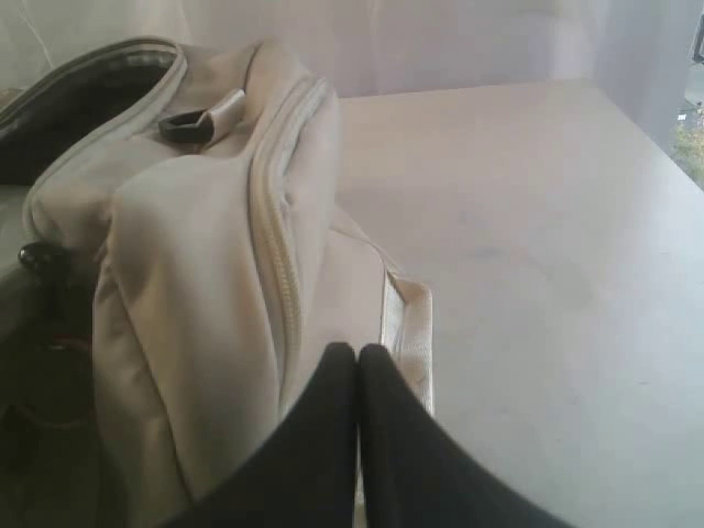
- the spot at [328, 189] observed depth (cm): 20.5
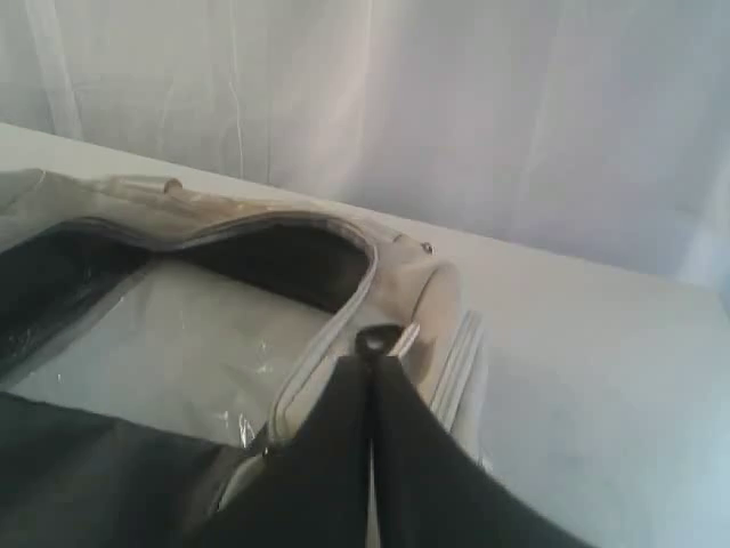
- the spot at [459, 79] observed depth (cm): 78.2
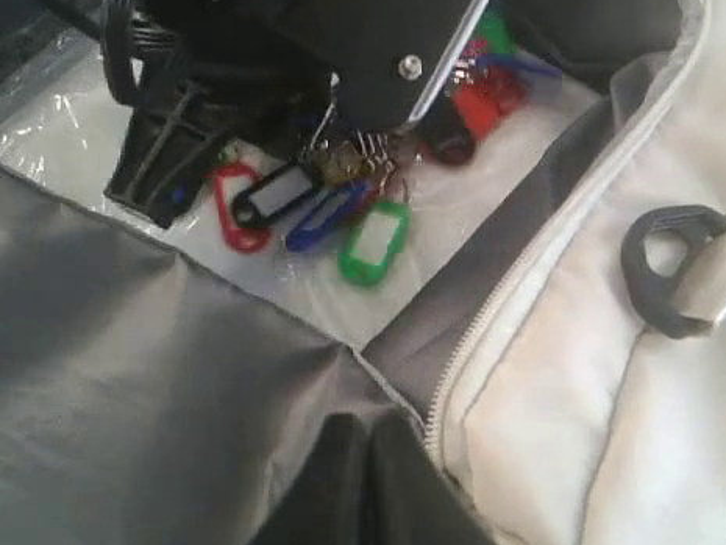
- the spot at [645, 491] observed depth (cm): 17.8
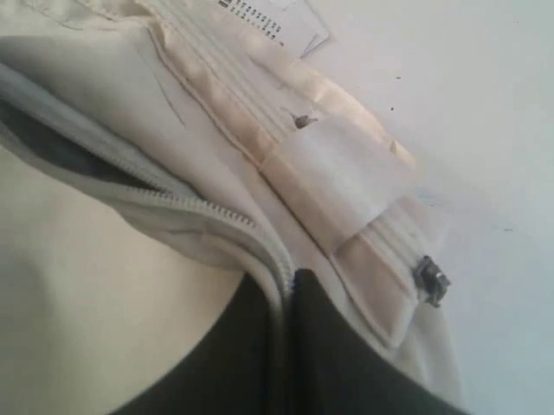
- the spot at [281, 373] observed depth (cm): 10.1
